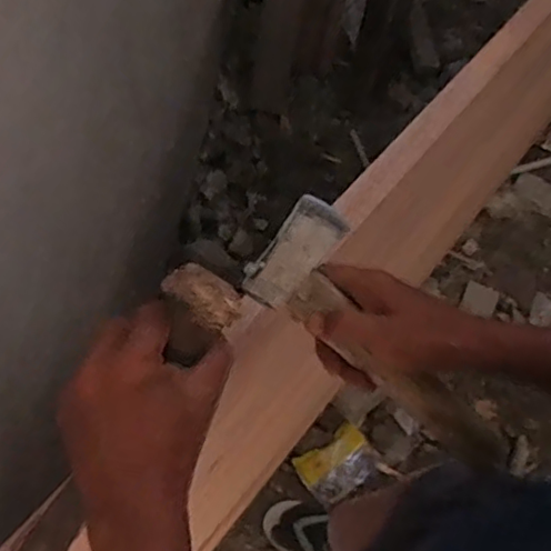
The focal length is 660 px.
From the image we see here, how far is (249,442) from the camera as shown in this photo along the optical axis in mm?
1456

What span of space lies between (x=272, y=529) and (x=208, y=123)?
1057mm

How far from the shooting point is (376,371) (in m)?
0.541

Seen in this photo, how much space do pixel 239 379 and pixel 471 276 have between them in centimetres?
75.0

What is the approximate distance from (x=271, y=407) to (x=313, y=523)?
262mm

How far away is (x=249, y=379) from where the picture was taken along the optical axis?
1484mm

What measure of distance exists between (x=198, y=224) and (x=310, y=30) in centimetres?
67.8

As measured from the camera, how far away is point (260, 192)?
188.1cm

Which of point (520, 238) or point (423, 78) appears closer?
point (520, 238)

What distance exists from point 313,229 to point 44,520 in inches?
11.11

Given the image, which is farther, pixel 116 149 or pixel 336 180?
pixel 336 180

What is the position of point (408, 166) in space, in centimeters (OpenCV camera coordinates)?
(15.8, -13.1, 79.1)

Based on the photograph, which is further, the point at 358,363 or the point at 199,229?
the point at 199,229

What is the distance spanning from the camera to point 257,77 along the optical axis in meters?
1.803

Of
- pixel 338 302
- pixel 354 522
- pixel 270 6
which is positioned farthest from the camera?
pixel 270 6

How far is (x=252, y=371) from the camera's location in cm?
148.7

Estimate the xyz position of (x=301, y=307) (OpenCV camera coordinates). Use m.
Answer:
(0.020, 0.025, 0.513)

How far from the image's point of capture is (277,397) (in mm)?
1495

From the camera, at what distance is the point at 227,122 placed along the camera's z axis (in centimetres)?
183.3

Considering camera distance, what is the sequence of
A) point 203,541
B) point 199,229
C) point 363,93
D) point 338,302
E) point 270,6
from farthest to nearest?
point 363,93 → point 270,6 → point 199,229 → point 203,541 → point 338,302

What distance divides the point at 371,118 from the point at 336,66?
23.6 cm

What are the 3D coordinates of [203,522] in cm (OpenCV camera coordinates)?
(-14.8, 50.9, 135.7)

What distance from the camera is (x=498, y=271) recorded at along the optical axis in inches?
73.45
